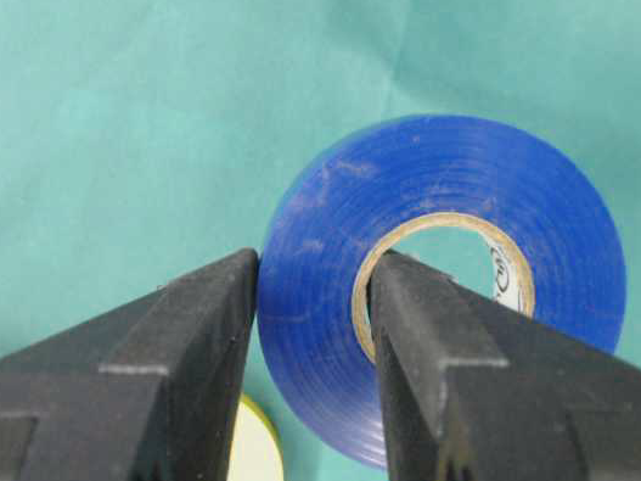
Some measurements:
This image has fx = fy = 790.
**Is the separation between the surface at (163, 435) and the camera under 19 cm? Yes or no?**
yes

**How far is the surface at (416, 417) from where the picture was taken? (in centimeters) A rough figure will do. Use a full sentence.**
The z-distance from the camera to the surface at (416, 417) is 12 cm.

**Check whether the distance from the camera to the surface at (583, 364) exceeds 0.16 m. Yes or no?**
no

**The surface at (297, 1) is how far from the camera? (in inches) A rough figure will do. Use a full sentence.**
Measured from the camera, the surface at (297, 1) is 11 in away.

